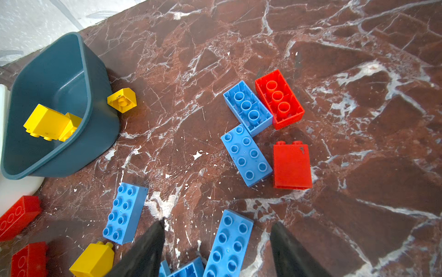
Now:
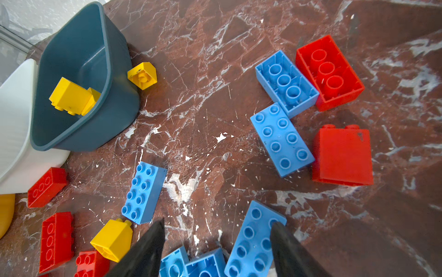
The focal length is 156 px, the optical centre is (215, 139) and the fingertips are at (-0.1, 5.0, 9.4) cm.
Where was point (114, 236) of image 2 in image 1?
[95, 259]
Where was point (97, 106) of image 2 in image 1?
[78, 131]
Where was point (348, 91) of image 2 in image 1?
[293, 114]
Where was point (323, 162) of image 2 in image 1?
[277, 172]
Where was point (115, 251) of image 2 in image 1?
[96, 274]
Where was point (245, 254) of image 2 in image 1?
[220, 258]
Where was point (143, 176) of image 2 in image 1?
[124, 196]
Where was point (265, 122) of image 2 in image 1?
[232, 141]
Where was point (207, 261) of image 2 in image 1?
[187, 270]
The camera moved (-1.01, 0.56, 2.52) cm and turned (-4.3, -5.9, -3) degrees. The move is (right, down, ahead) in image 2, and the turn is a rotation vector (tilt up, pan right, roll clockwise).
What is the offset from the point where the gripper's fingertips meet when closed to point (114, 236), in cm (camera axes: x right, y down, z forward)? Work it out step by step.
In image 1: (95, 259)
Lens distortion: small
Without the rotation = (95, 259) rotated by (4.3, 5.9, 3) degrees = (119, 229)
Disparity in y = 229 - 236 = -7 px, too small to triangulate
Estimated depth ≈ 18.3 cm
Right of the camera ≈ -11.8 cm
Down from the camera ≈ 10.6 cm
Offset = (right, down, depth) - fingertips = (-11.8, 10.6, 18.3) - (-0.1, 5.0, 9.4) = (-11.7, 5.6, 8.9) cm
Would the fingertips close on that exact spot? no
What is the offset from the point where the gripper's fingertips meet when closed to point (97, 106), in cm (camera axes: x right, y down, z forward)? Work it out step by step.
In image 1: (78, 131)
Lens distortion: small
Without the rotation = (78, 131) rotated by (4.3, 5.9, 3) degrees = (104, 114)
Disparity in y = 114 - 106 = 8 px, too small to triangulate
Estimated depth ≈ 19.1 cm
Right of the camera ≈ -14.4 cm
Down from the camera ≈ -3.8 cm
Offset = (right, down, depth) - fingertips = (-14.4, -3.8, 19.1) - (-0.1, 5.0, 9.4) = (-14.3, -8.8, 9.7) cm
Would the fingertips close on that exact spot? no
